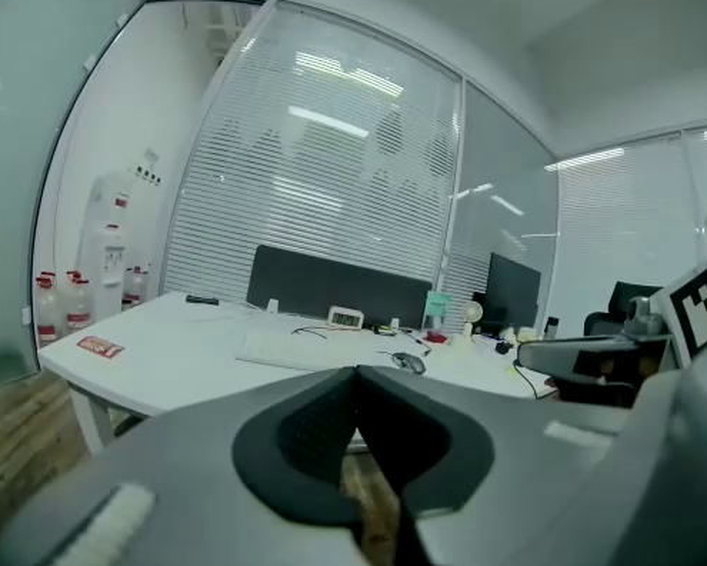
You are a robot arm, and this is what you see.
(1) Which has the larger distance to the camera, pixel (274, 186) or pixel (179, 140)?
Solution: pixel (179, 140)
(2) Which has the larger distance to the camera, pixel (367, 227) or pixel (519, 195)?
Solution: pixel (519, 195)
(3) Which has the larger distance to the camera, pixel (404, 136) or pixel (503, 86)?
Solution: pixel (503, 86)
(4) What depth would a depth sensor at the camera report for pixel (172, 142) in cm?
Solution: 136.0
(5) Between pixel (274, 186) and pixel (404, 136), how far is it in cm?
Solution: 70.4
